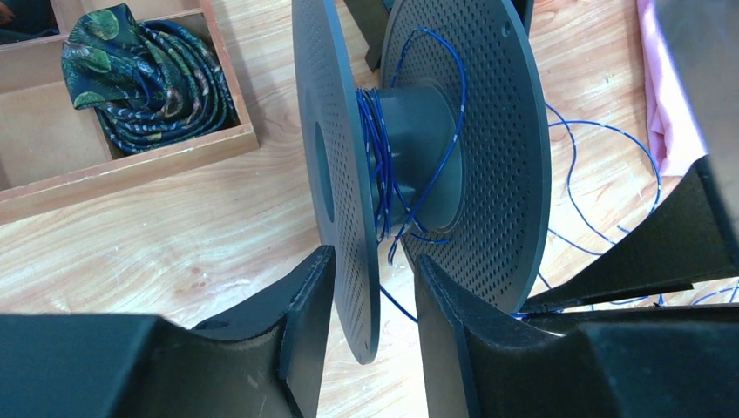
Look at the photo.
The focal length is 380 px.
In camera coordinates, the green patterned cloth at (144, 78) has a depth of 222 millimetres.
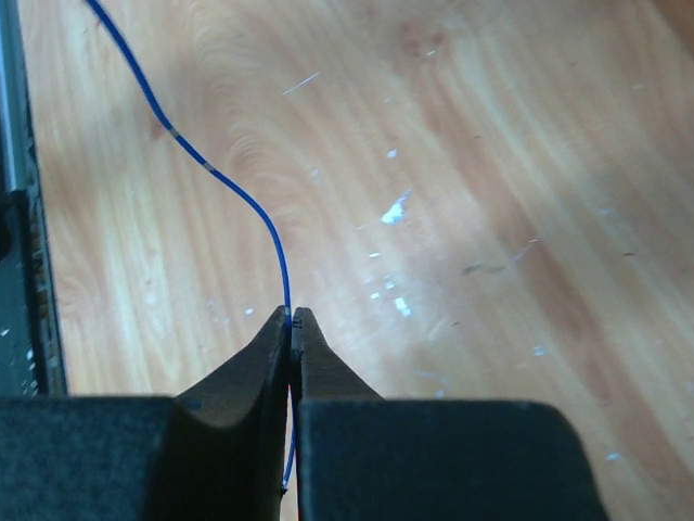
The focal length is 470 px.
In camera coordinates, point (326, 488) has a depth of 30 millimetres.
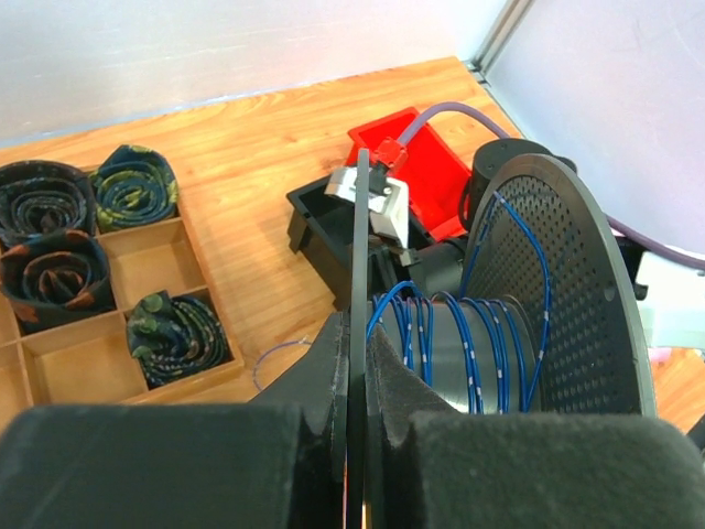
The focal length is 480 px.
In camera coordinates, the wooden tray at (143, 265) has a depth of 521 millimetres.
